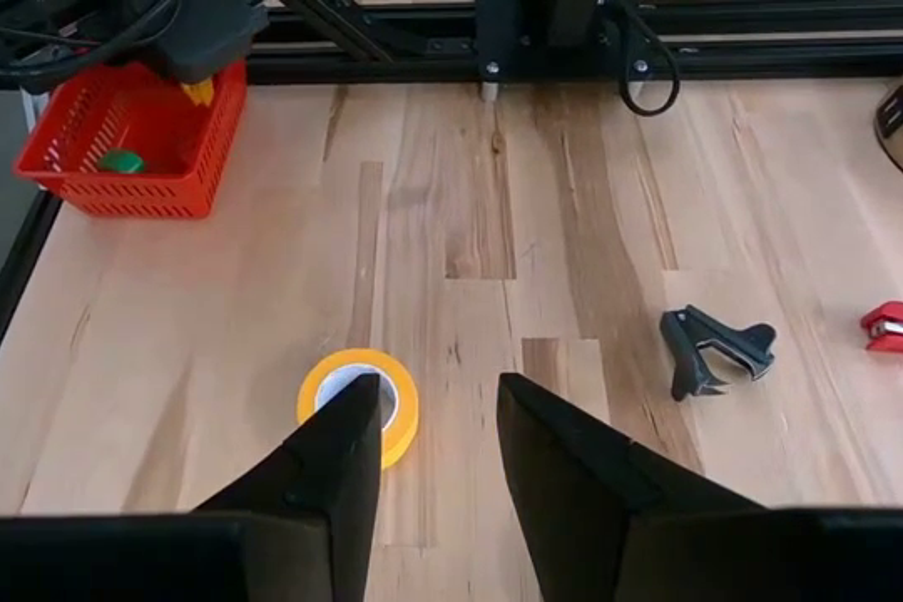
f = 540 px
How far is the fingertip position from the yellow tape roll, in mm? About 181mm
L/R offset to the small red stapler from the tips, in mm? 262mm right
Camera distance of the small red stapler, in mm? About 294mm
